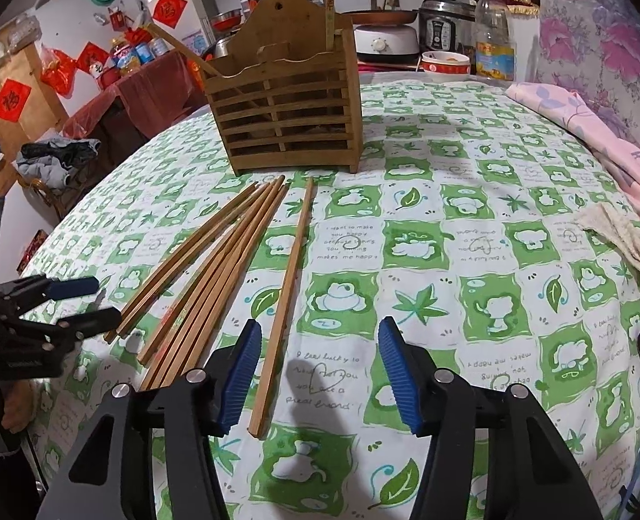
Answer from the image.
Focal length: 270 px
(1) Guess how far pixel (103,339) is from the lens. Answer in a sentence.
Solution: Along the camera's viewing axis, pixel (103,339) is 15.8 cm out.
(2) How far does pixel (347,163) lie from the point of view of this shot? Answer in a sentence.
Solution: Judging by eye, pixel (347,163) is 24.2 cm from the camera.
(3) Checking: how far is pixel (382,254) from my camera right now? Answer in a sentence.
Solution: From the viewpoint of this photo, pixel (382,254) is 16.9 cm away.
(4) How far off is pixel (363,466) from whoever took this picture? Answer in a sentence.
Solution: Pixel (363,466) has a depth from the camera of 9.1 cm.
